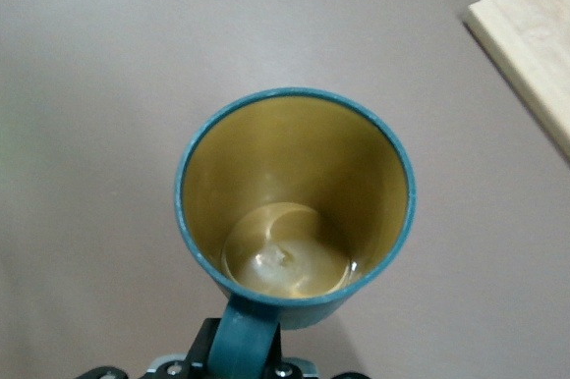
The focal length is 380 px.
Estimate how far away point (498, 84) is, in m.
0.329
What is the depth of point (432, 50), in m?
0.348
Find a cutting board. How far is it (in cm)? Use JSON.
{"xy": [524, 26], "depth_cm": 32.5}
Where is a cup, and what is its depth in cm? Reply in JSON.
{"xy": [295, 184], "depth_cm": 17.9}
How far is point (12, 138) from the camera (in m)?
0.389
